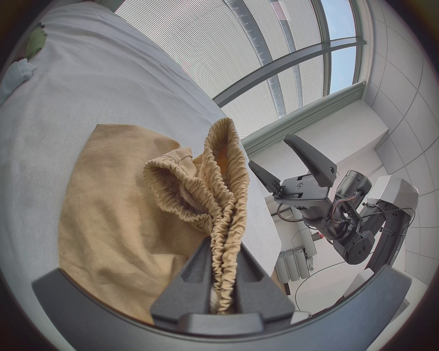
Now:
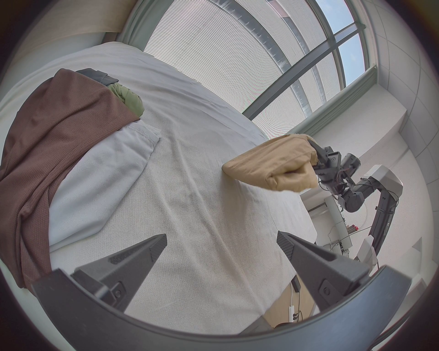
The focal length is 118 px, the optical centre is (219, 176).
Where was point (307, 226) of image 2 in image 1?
[270, 238]
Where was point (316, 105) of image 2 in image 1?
[291, 106]
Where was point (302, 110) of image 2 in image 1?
[275, 109]
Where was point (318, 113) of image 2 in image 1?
[291, 117]
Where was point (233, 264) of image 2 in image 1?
out of view
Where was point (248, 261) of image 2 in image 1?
out of view
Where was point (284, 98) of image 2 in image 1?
[258, 91]
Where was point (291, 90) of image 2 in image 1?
[267, 85]
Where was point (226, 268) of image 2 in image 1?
out of view
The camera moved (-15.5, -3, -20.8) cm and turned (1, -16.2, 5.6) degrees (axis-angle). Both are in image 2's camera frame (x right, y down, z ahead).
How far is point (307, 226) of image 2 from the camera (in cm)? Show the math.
In image 1: (270, 238)
Lens distortion: too large to triangulate
Depth ~ 72.4 cm
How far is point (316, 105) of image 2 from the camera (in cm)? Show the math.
In image 1: (291, 106)
Lens distortion: too large to triangulate
Depth ~ 128.9 cm
